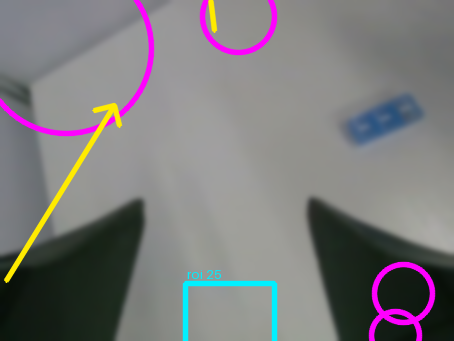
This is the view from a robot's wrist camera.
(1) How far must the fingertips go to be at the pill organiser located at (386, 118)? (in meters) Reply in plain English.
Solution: The fingertips are 0.310 m from the pill organiser located at (386, 118).
